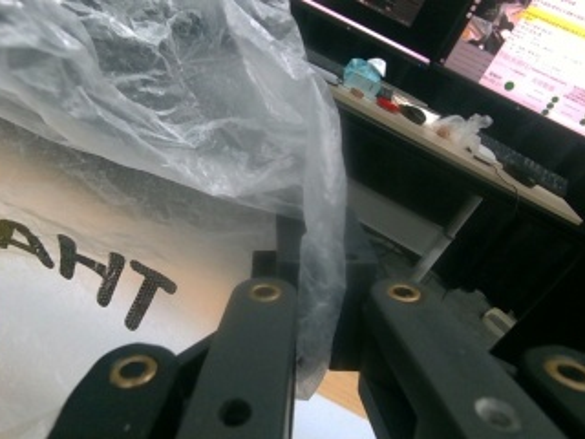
What distance separates the point at column 556, row 149 from the camera?
1.64 meters.
What distance separates the point at column 481, row 216 from the camera?
1.80 meters.
What distance separates the point at column 456, row 97 from the camera?
1.44 meters.
What distance separates the point at column 437, row 138 from the camera?
1.13 meters.
